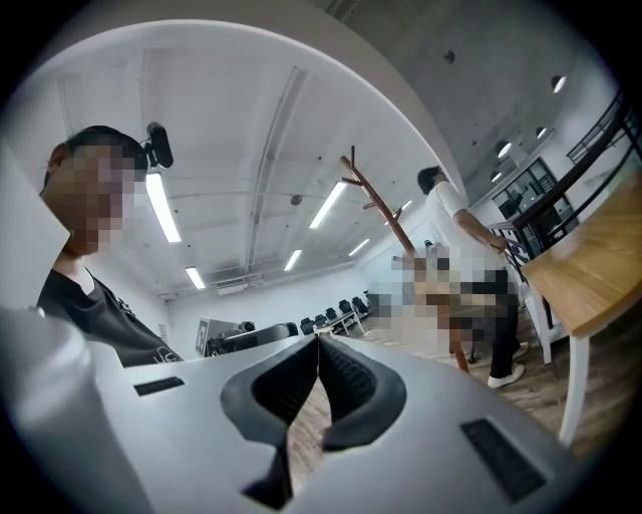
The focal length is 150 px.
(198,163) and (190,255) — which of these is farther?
(190,255)

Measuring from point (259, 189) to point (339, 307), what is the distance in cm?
509.4

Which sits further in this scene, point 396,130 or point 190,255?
point 190,255

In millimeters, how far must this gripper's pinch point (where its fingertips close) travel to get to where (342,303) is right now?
6327

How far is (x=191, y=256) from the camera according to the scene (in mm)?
3103

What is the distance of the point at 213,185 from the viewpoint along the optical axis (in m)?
2.026

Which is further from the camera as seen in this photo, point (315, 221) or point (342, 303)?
point (342, 303)

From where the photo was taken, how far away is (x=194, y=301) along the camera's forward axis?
4.034 m

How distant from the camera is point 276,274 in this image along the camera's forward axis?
548.8 centimetres

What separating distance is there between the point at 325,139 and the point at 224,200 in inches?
83.46

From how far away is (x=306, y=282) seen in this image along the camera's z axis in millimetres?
5953

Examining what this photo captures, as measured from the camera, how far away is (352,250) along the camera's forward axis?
20.878ft

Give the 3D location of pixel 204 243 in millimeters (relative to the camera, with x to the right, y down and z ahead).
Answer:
(-2725, -300, 3007)

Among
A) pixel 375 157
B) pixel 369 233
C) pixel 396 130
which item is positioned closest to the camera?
pixel 396 130

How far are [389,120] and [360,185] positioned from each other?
3.067 meters

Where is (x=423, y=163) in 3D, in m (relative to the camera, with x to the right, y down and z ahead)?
(3.029, -2.757, 3.559)

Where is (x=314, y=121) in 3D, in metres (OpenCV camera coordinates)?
(-0.108, -2.118, 1.926)

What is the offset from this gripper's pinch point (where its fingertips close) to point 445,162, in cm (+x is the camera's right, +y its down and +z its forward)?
(191.6, -149.9, 160.1)

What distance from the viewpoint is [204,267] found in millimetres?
3697

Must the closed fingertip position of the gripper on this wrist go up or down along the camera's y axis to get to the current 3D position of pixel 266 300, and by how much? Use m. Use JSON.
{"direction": "down", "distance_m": 1.518}

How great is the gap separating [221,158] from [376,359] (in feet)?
8.782

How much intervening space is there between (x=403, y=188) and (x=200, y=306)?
7742 millimetres

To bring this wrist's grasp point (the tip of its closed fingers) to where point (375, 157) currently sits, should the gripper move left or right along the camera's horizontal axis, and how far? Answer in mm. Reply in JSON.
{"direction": "right", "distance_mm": 1246}

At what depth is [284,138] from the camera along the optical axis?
6.182ft

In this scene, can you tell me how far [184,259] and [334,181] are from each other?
4175 mm

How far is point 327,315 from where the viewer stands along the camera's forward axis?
18.245 feet

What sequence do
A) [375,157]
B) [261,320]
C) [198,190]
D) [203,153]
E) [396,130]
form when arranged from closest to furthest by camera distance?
1. [203,153]
2. [198,190]
3. [396,130]
4. [375,157]
5. [261,320]
